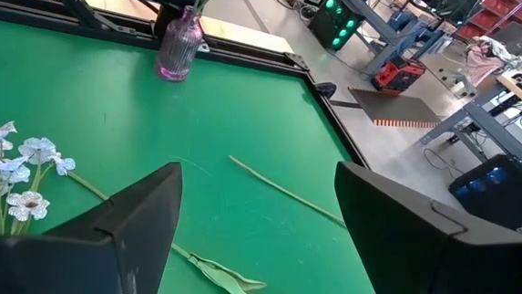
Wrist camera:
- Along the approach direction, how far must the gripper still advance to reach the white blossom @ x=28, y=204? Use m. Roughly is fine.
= 0.14
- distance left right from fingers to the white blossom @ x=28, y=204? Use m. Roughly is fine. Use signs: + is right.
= -0.20
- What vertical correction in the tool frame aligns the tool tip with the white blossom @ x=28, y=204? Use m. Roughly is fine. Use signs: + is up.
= -0.11
